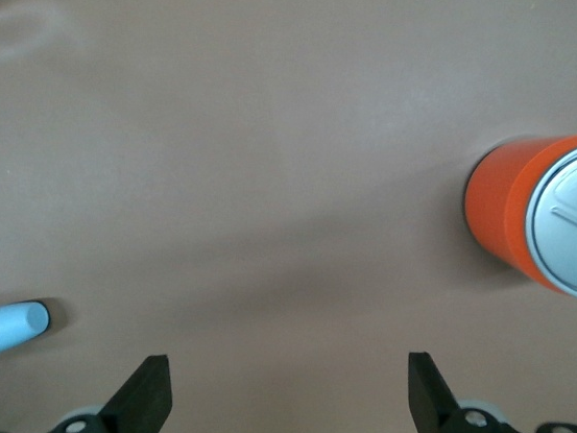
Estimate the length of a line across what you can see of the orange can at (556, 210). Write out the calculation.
Real size ≈ 16.3 cm
Edge pixels: (556, 137), (556, 290)
Size in pixels = 290 - 137 = 153 px
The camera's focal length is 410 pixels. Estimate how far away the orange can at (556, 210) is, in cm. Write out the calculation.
Distance = focal length · real size / size in pixels = 410 · 16.3 / 153 = 43.7 cm
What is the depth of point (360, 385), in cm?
66.4
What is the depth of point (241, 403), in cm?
69.2
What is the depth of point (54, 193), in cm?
66.9
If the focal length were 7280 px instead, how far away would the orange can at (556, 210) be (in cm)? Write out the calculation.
Distance = focal length · real size / size in pixels = 7280 · 16.3 / 153 = 775.6 cm
